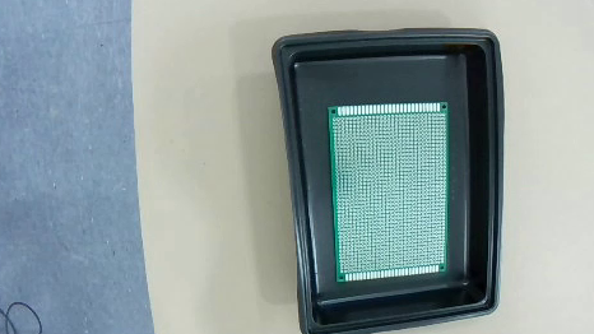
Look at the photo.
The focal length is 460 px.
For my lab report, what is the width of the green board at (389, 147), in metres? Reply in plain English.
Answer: The width of the green board at (389, 147) is 0.08 metres.
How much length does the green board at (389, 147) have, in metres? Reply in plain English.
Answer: The span of the green board at (389, 147) along its longest direction is 0.12 metres.
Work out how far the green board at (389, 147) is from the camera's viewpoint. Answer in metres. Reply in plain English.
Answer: From where the picture was taken, the green board at (389, 147) is about 0.29 metres away.
